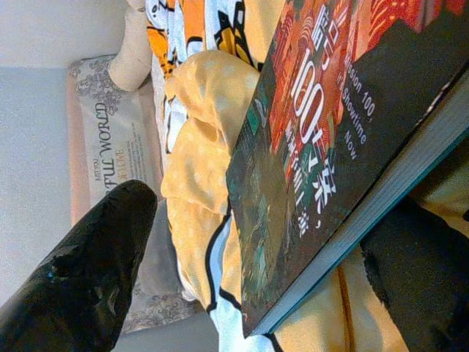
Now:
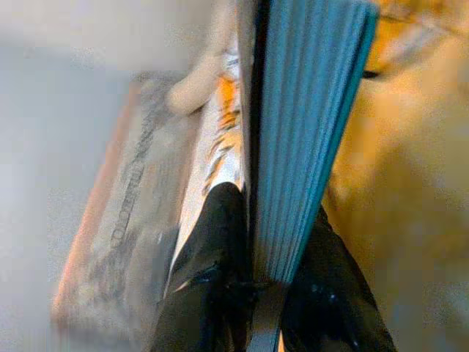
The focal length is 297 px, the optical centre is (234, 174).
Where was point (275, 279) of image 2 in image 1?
moved
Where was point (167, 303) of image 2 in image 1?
on the gripper
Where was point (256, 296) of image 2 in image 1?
on the gripper
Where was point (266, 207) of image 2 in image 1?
moved
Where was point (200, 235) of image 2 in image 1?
on the gripper
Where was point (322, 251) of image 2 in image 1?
on the gripper
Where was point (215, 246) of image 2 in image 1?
on the gripper
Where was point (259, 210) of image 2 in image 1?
on the gripper
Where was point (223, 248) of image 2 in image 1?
on the gripper
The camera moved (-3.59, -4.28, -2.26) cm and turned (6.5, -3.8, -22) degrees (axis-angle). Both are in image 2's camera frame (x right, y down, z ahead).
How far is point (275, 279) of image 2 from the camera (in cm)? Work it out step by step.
Match in image 1: it moved, so can't triangulate
Depth by eye: about 6.6 cm
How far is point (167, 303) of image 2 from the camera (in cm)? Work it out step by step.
Match in image 1: it moves with the camera, so can't triangulate
Depth by eye: about 5.9 cm
